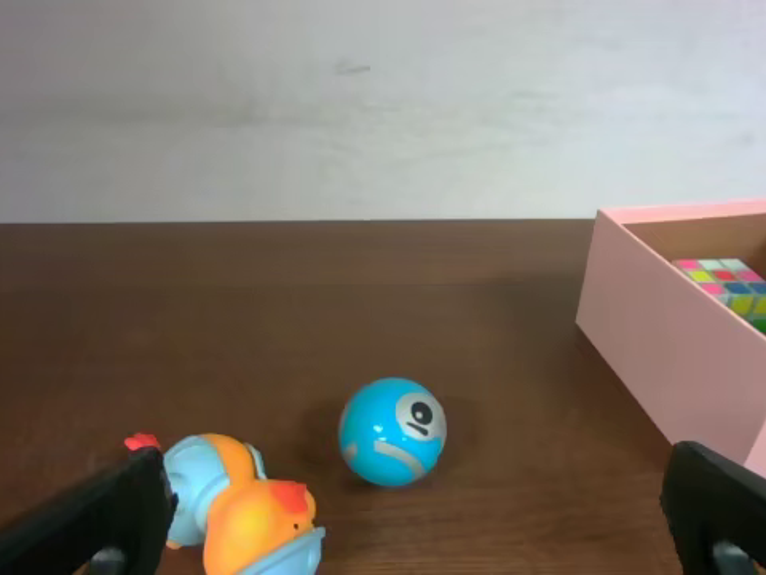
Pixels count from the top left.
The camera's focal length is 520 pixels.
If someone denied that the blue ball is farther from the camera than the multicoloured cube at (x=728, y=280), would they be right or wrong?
Right.

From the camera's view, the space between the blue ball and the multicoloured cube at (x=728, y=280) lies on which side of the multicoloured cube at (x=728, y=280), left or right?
Left.

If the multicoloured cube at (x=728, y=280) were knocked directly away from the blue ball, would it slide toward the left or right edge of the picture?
Right.

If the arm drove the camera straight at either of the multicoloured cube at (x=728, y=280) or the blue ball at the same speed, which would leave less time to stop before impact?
The blue ball.

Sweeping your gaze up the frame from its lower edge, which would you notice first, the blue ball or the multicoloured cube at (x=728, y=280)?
The blue ball.

